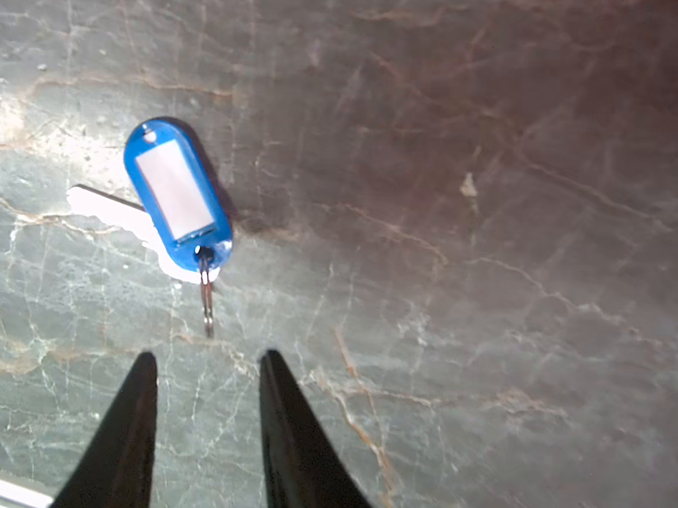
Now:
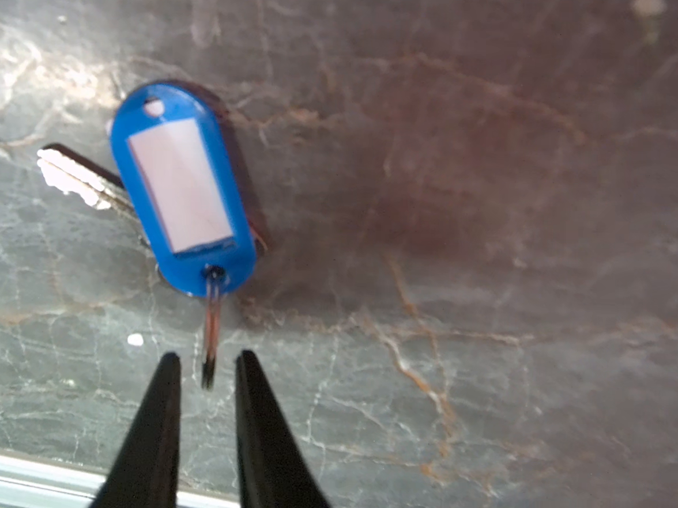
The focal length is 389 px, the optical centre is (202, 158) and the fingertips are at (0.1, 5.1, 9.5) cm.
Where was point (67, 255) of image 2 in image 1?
[116, 310]
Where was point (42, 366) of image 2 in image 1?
[77, 399]
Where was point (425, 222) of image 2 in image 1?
[357, 307]
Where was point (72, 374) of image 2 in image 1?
[99, 408]
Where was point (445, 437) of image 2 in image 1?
[387, 490]
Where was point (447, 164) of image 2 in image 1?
[368, 269]
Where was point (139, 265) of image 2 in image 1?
[165, 322]
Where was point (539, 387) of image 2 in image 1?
[452, 446]
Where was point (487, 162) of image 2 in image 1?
[392, 271]
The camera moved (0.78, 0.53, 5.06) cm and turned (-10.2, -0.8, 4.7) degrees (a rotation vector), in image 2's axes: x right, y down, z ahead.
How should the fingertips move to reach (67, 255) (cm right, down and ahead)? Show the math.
Match in image 1: (116, 310)
Lens distortion: small
With the camera's turn undone = (116, 310) rotated by (10.2, 0.8, -4.7) degrees = (135, 240)
Shift in x = 135 − 67 = 68 px
Pixels from centre = 135 − 202 = -67 px
Depth = (focal length × move right − pixels from centre × move ahead) / shift = (389 × 0.78 − (-67) × 5.06) / 68 = (303.42 − (-339.02)) / 68 = 642.44 / 68 = 9.4 cm
Right of the camera ≈ -3.3 cm
Down from the camera ≈ 2.2 cm
Offset = (right, down, depth) − fingertips = (-3.3, 2.2, 9.4) − (0.1, 5.1, 9.5) = (-3.4, -2.9, -0.1) cm
Would closing now pinch that exact spot? no
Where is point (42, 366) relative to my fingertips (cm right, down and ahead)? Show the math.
Match in image 1: (77, 399)
Lens distortion: small
With the camera's turn undone = (77, 399) rotated by (10.2, 0.8, -4.7) degrees = (109, 319)
Shift in x = 109 − 42 = 67 px
Pixels from centre = 109 − 202 = -93 px
Depth = (focal length × move right − pixels from centre × move ahead) / shift = (389 × 0.78 − (-93) × 5.06) / 67 = (303.42 − (-470.58)) / 67 = 774 / 67 = 11.6 cm
Right of the camera ≈ -4.8 cm
Down from the camera ≈ 5.8 cm
Offset = (right, down, depth) − fingertips = (-4.8, 5.8, 11.6) − (0.1, 5.1, 9.5) = (-4.9, 0.7, 2.1) cm
Would closing now pinch that exact spot? maybe
